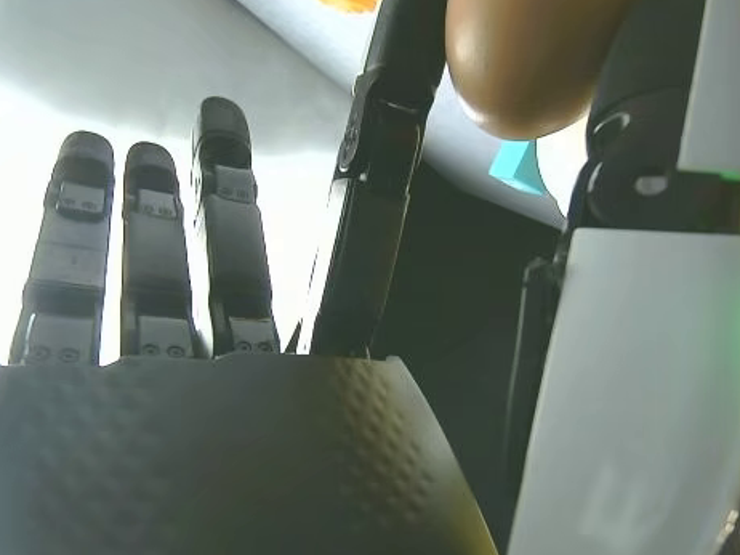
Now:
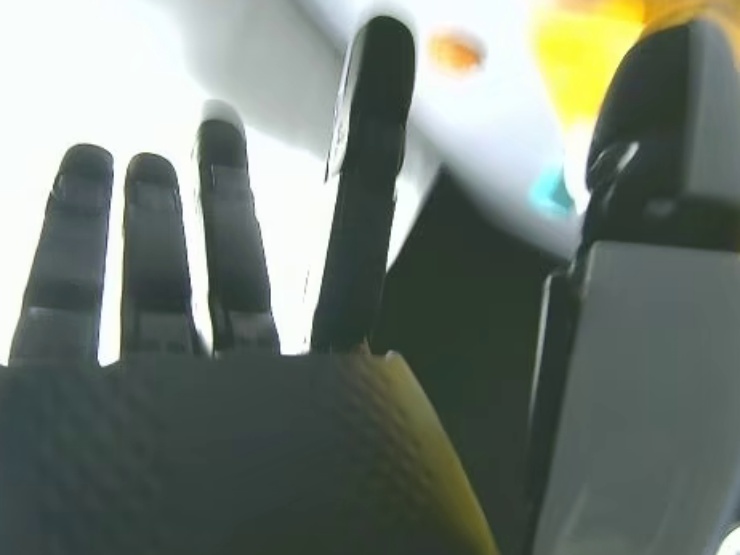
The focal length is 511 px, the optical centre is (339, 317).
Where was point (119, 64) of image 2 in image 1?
out of view
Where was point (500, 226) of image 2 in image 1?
[469, 186]
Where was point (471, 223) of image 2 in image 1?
[434, 186]
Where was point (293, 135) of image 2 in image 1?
[156, 124]
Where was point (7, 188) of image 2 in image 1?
out of view
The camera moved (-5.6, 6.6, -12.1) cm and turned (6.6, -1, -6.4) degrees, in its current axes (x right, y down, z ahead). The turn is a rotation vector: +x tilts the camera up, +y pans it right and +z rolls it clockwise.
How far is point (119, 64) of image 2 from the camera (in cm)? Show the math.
In image 1: out of view, so can't triangulate
Estimated depth ≈ 32.1 cm
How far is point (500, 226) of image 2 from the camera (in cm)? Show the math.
In image 1: (469, 186)
Lens distortion: small
With the camera's turn undone = (469, 186) rotated by (-6.6, 1, 6.4) degrees = (486, 262)
Disparity in y = 262 - 226 = 36 px
Pixels from centre = 262 - 317 = -55 px
Depth = (focal length × move down - pixels from centre × move ahead) / disparity = (511 × 6.6 - (-55) × (-12.1)) / 36 = (3372.6 - 665.5) / 36 = 2707.1 / 36 = 75.2 cm
